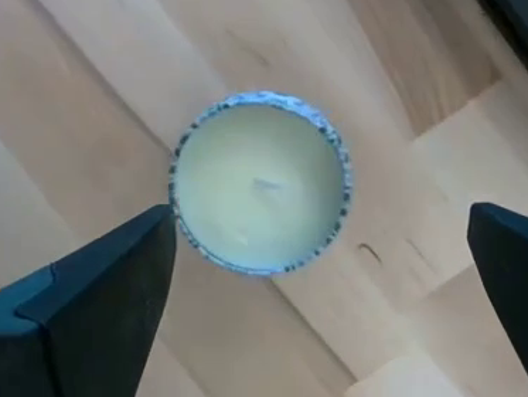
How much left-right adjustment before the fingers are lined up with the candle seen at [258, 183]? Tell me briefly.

Around 2.1 centimetres to the left.

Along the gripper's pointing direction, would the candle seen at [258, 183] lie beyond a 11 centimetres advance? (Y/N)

N.

